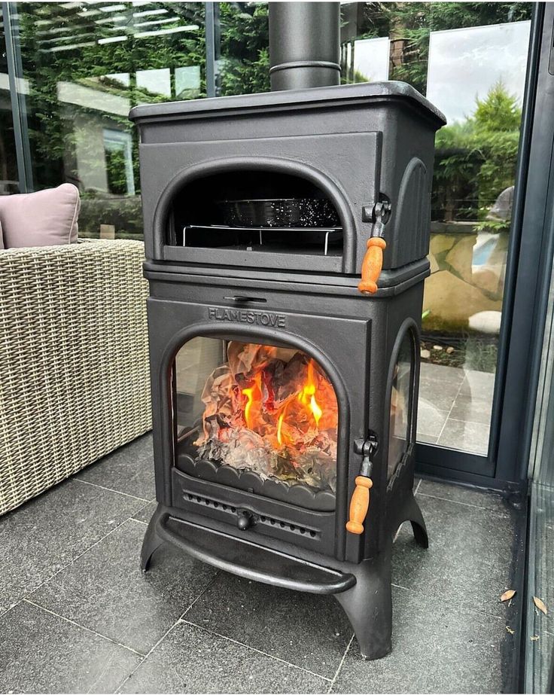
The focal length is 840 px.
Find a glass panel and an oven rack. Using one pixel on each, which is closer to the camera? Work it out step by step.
Glass panel: pixel (461, 187), depth ≈ 205.1 cm
Oven rack: pixel (260, 232), depth ≈ 172.0 cm
Comparison: 172.0 < 205.1
Answer: oven rack
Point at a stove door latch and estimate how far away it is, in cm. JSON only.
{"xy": [362, 484], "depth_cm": 147.4}
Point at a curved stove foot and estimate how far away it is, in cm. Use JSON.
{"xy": [371, 606], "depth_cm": 154.8}
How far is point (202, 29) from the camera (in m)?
2.33
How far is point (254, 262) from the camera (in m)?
1.52
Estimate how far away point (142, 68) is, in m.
2.54
